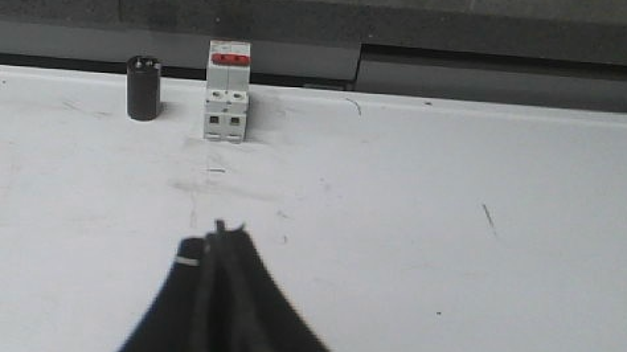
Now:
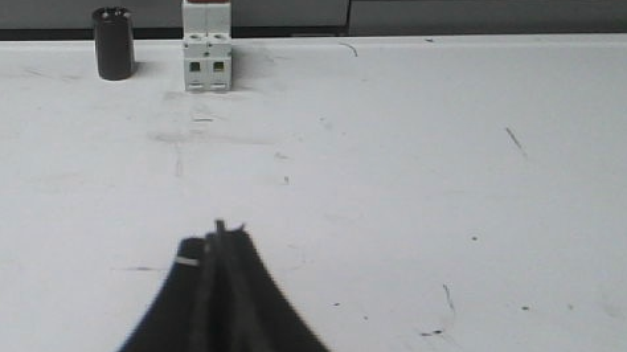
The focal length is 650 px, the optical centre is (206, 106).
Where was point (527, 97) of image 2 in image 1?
[507, 172]
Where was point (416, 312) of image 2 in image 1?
out of view
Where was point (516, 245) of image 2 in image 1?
[473, 322]
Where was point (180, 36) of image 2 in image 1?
[203, 79]
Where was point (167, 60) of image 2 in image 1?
[189, 103]
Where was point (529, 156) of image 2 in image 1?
[499, 235]
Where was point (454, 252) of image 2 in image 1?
[420, 324]
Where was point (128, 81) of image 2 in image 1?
[153, 122]
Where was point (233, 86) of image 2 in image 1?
[246, 137]
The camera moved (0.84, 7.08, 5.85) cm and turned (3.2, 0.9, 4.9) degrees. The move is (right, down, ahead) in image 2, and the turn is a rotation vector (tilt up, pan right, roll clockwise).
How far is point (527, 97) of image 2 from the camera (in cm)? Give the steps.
Same point in image 1: (507, 172)
Lens distortion: small
With the camera's turn undone = (507, 172) rotated by (-3.2, -0.9, -4.9) degrees = (503, 183)
Disparity in y = 183 - 97 = 86 px
Pixels from centre = 183 - 106 = 77 px
Depth = (focal length * move down - pixels from centre * move ahead) / disparity = (650 * 7.08 - 77 * 5.85) / 86 = (4602 - 450.45) / 86 = 4151.55 / 86 = 48.3 cm
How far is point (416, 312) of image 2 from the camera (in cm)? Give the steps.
Same point in image 1: out of view, so can't triangulate
Estimated depth ~ 31.4 cm
